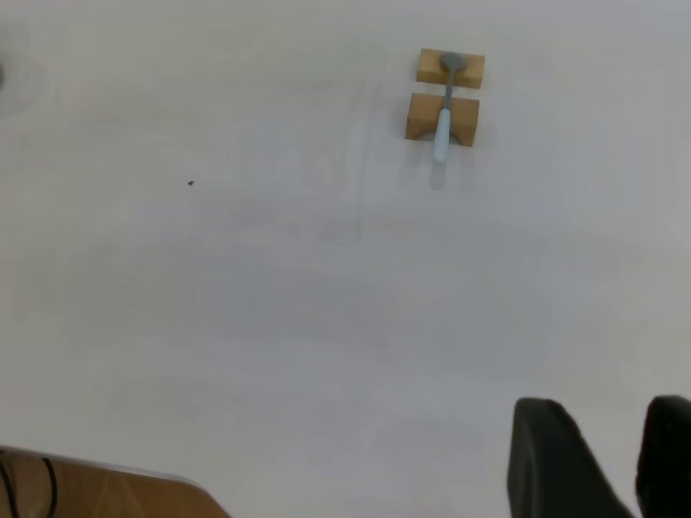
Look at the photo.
Find the distance between the spot at <139, 151> and the camera. Answer in cm.
Answer:
57.9 cm
Depth of the spot at <228, 97> from the viewer (cm)?
Answer:
61.1 cm
How far does the spot at <90, 441> lie from the point of view of this shot (cm)?
Answer:
45.5 cm
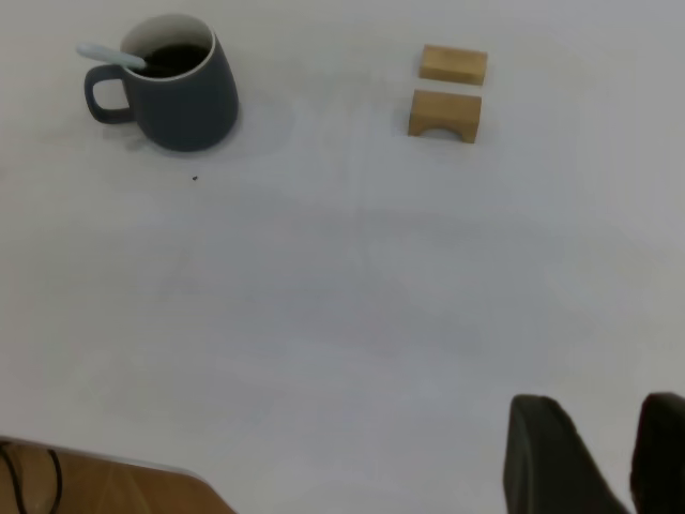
Find the distance between the spot at <577, 107> and the camera. Answer in cm.
Answer:
60.1 cm
Depth of the spot at <155, 341> from the viewer (cm)?
Answer:
49.1 cm
How far does the spot at <139, 296> lie from the point of view of this shot (cm)?
Answer:
50.9 cm
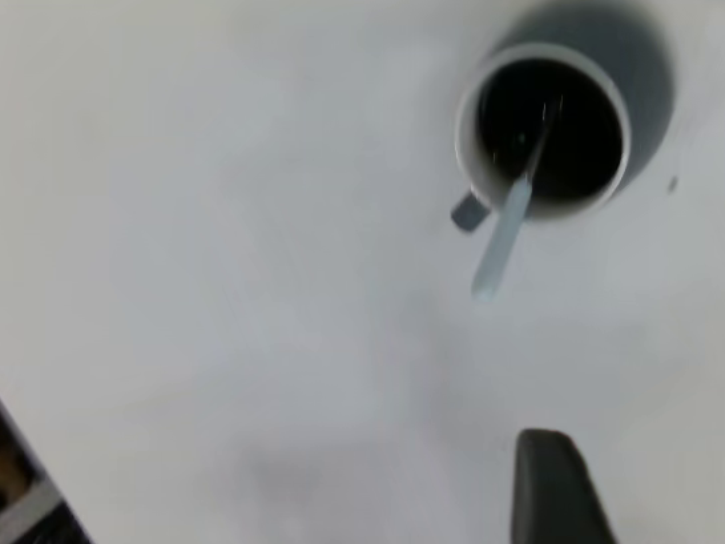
Find the distance between the spot at <123, 290> and the camera. Answer in cm.
Answer:
67.3 cm
Depth of the spot at <713, 201> from the viewer (cm)?
Answer:
43.1 cm
How far does the spot at <302, 88> lie from the point of view of this shot (cm)?
Answer:
51.1 cm
